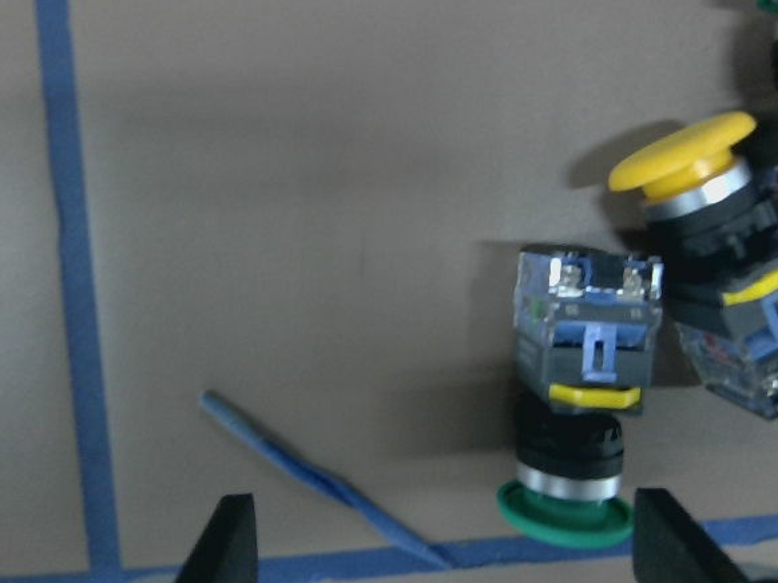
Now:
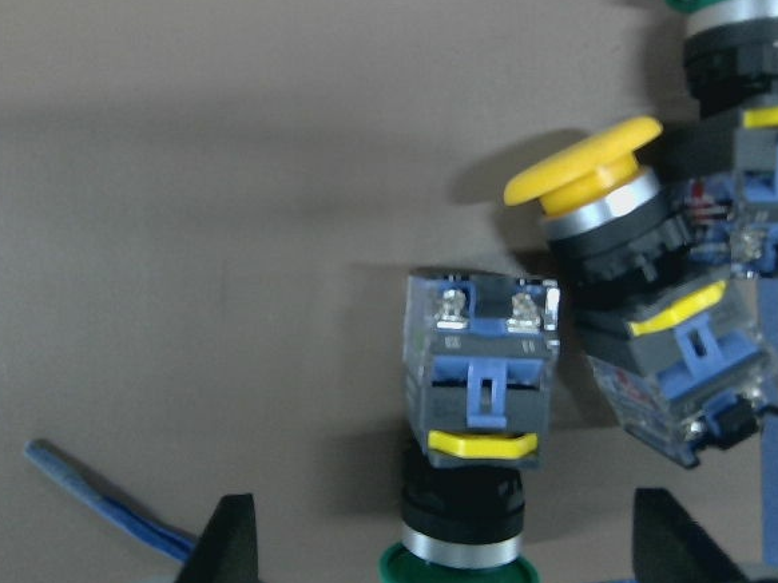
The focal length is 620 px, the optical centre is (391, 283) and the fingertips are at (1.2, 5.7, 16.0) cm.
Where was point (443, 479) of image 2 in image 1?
[557, 424]
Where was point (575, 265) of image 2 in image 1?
[673, 243]
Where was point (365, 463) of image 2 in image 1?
[482, 409]
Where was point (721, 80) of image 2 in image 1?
out of view
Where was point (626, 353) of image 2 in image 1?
[717, 320]
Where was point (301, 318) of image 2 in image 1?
[428, 287]
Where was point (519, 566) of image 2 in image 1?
[615, 504]
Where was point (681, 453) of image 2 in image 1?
[763, 407]
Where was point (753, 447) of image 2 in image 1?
out of view
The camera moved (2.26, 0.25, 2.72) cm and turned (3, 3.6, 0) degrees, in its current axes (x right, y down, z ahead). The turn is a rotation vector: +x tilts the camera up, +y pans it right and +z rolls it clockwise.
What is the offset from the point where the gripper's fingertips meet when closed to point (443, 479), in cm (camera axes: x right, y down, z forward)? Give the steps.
Same point in image 1: (557, 424)
Lens distortion: small
Without the rotation = (557, 424) rotated by (-3, -3.6, 0) degrees = (518, 456)
Disparity in x = 518 - 443 = 75 px
Pixels from centre = 518 - 391 = 127 px
Depth = (focal length · move right - pixels from centre · move ahead) / disparity = (620 · 2.26 - 127 · 2.72) / 75 = (1401.2 - 345.44) / 75 = 1055.76 / 75 = 14.1 cm
Right of the camera = (x - centre x) · depth / focal length = (443 - 391) · 14.1 / 620 = 1.2 cm
Down from the camera = (y - centre y) · depth / focal length = (479 - 283) · 14.1 / 620 = 4.5 cm
Offset = (right, down, depth) - fingertips = (1.2, 4.5, 14.1) - (1.2, 5.7, 16.0) = (0.0, -1.2, -1.9) cm
Would closing now pinch that exact spot? maybe
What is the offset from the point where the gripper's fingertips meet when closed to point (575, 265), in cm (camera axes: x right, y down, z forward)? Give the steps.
Same point in image 1: (673, 243)
Lens distortion: small
Without the rotation = (673, 243) rotated by (-3, -3.6, 0) degrees = (627, 276)
Disparity in x = 627 - 575 = 52 px
Pixels from centre = 627 - 391 = 236 px
Depth = (focal length · move right - pixels from centre · move ahead) / disparity = (620 · 2.26 - 236 · 2.72) / 52 = (1401.2 - 641.92) / 52 = 759.28 / 52 = 14.6 cm
Right of the camera = (x - centre x) · depth / focal length = (575 - 391) · 14.6 / 620 = 4.3 cm
Down from the camera = (y - centre y) · depth / focal length = (265 - 283) · 14.6 / 620 = -0.4 cm
Offset = (right, down, depth) - fingertips = (4.3, -0.4, 14.6) - (1.2, 5.7, 16.0) = (3.1, -6.1, -1.4) cm
Would closing now pinch that exact spot? no
